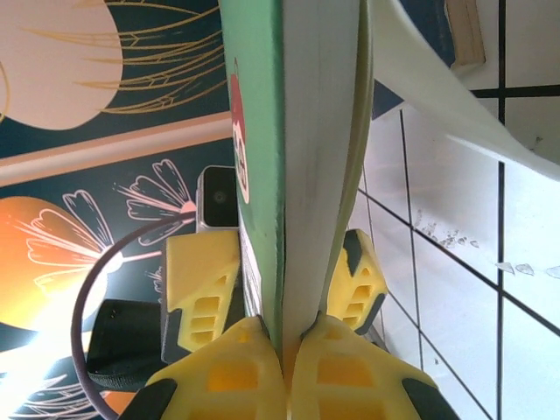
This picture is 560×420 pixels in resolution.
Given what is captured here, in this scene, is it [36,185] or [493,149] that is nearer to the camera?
[493,149]

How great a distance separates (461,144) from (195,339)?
0.553ft

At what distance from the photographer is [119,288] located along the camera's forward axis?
63.1cm

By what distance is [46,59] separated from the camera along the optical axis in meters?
0.53

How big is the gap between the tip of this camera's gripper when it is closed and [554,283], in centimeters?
12.5

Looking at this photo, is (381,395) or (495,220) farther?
(495,220)

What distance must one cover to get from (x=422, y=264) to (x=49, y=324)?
701mm

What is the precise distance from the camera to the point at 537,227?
0.478 feet

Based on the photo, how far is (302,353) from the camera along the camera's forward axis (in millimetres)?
71

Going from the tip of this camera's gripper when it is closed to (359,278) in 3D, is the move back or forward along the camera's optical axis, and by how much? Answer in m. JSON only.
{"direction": "forward", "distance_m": 0.073}

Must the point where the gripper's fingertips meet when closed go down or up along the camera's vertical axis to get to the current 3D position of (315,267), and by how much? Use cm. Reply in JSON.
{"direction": "up", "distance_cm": 2.3}

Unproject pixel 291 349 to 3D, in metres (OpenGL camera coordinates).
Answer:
(0.003, -0.029, -0.074)

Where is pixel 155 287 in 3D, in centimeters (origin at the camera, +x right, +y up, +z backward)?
(-23.1, -13.7, -63.9)

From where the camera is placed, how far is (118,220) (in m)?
0.61

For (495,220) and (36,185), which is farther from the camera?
(36,185)

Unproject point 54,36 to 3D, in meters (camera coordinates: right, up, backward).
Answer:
(-0.344, 0.271, -0.524)

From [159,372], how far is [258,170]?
44 millimetres

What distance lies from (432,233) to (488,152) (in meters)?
0.09

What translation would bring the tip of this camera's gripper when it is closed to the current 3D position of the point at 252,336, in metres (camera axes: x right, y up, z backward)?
(-0.008, 0.006, 0.013)

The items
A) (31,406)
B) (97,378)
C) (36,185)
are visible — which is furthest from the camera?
(31,406)

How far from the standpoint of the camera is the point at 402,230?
293 mm

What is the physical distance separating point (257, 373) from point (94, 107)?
1.999ft

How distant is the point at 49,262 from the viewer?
0.62m

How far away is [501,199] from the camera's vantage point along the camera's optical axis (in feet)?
0.54

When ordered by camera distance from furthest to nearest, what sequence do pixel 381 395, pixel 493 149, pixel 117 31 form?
pixel 117 31
pixel 493 149
pixel 381 395

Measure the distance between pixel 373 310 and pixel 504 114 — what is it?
11.2 cm

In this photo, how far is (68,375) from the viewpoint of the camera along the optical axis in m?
0.70
